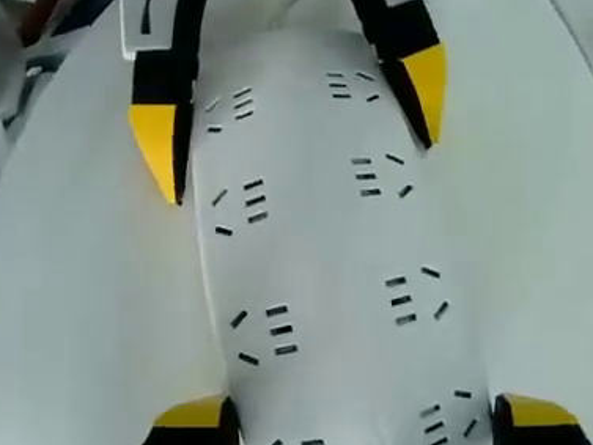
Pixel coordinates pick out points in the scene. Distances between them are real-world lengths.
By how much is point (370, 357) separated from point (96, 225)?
151mm

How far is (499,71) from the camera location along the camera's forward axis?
0.547ft

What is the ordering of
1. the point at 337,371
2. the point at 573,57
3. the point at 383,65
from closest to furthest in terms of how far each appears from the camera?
the point at 337,371
the point at 383,65
the point at 573,57

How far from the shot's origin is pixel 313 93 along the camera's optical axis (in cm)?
13.1

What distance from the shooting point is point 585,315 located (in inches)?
4.51

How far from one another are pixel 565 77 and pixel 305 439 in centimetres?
27.0

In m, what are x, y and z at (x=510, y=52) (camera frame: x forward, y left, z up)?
(0.173, -0.138, 0.124)

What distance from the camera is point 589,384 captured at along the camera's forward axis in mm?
102

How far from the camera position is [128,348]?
134 mm

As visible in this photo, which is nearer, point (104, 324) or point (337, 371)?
point (337, 371)

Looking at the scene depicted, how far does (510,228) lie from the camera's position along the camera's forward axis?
134mm

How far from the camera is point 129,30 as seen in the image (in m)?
0.104

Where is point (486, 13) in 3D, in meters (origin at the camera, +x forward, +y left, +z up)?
(0.189, -0.134, 0.170)

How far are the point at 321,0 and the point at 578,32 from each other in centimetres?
23.5

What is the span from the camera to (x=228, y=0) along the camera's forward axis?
0.207 m

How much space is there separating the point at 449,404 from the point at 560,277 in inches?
3.72

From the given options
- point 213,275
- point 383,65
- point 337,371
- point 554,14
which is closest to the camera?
point 337,371

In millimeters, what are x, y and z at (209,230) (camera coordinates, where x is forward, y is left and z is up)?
(119, 32, -2)

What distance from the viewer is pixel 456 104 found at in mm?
159

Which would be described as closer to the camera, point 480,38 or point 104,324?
point 104,324

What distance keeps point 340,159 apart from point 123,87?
0.166 m

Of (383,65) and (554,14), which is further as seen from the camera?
(554,14)

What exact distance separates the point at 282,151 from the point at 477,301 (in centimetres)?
10.2
